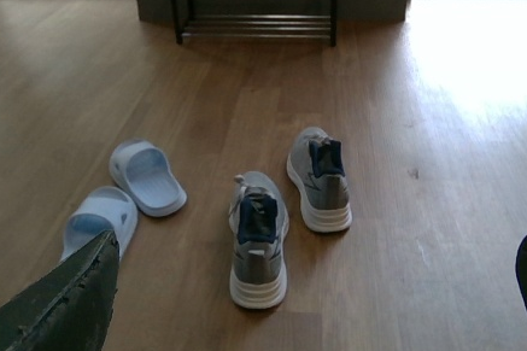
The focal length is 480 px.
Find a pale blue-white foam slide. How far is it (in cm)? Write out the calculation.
Position in the image: (140, 169)
Edges: (124, 190), (169, 166)
Size in pixels = √((169 − 124)² + (190 − 166)²) = 51 px
Physical size ≈ 9.5 cm
Depth = focal length × physical size ÷ size in pixels = 480 × 9.5 ÷ 51 = 89.4 cm
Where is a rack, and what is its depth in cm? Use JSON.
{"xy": [315, 19], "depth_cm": 169.6}
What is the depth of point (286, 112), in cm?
116.7
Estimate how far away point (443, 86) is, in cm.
127.5
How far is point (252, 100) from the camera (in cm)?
121.7
